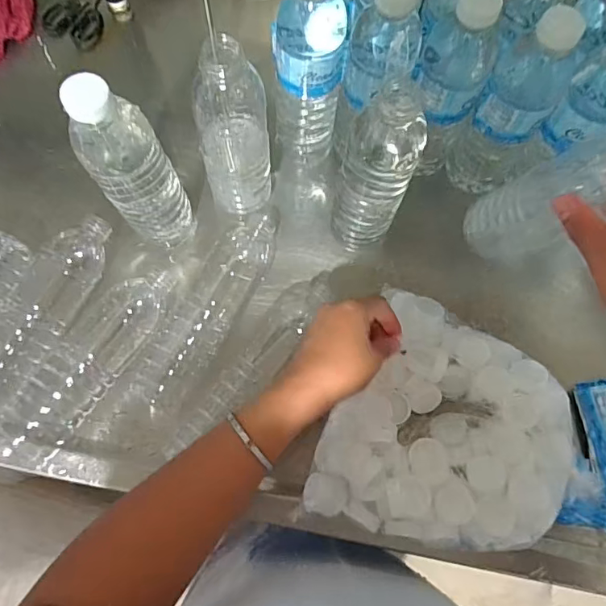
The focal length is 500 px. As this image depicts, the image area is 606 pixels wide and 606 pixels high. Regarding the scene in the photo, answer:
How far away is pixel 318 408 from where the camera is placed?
356 mm

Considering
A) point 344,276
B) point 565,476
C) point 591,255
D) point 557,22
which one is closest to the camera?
point 591,255

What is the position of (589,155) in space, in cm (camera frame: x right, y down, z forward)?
(24.4, -12.6, 42.6)

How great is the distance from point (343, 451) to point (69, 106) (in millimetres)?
335

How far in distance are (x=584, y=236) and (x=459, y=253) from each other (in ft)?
0.723

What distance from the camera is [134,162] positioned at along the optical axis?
15.15 inches

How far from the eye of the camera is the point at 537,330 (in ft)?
1.658

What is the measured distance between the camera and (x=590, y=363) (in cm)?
50.5

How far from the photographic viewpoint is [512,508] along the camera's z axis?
0.409 metres

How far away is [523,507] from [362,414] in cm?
15.0

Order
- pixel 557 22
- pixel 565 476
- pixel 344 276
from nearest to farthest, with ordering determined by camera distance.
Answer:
pixel 557 22, pixel 565 476, pixel 344 276

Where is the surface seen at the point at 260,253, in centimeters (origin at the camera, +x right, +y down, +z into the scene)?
(-4.3, -5.0, 50.5)

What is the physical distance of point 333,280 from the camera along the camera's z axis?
1.687 feet

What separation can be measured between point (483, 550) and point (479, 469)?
0.216 feet

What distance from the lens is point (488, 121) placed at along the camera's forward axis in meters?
0.437

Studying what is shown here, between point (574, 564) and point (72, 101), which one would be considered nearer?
point (72, 101)

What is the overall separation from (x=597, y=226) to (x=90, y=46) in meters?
0.601

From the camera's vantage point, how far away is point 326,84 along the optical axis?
452mm

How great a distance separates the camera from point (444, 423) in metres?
0.455

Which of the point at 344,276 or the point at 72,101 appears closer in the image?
the point at 72,101

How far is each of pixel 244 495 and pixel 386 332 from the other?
18.6 centimetres

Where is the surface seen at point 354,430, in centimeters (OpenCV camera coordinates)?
(4.5, 11.1, 43.4)

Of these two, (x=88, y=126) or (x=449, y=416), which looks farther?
(x=449, y=416)
